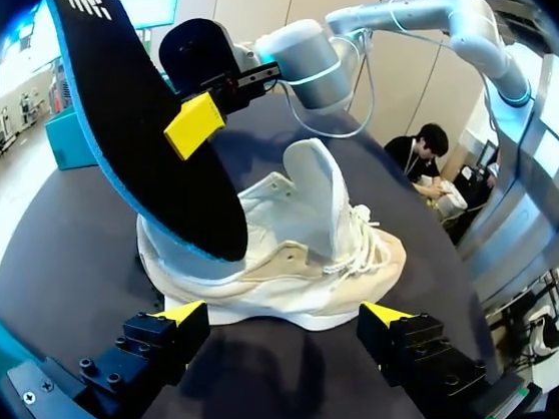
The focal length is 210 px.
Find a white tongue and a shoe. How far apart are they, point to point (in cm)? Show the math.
White tongue: pixel (312, 168), depth ~ 14.4 cm
Shoe: pixel (317, 260), depth ~ 14.3 cm
Gap in the image plane ~ 6.3 cm
Depth gap = 14.4 - 14.3 = 0.1 cm
Distance = sqrt(gap in the image plane**2 + depth gap**2) = sqrt(6.3**2 + 0.1**2) = 6.3 cm
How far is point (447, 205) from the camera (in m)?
1.744
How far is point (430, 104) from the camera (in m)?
1.704
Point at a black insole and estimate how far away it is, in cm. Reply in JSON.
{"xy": [124, 99], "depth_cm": 6.5}
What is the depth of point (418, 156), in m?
1.205
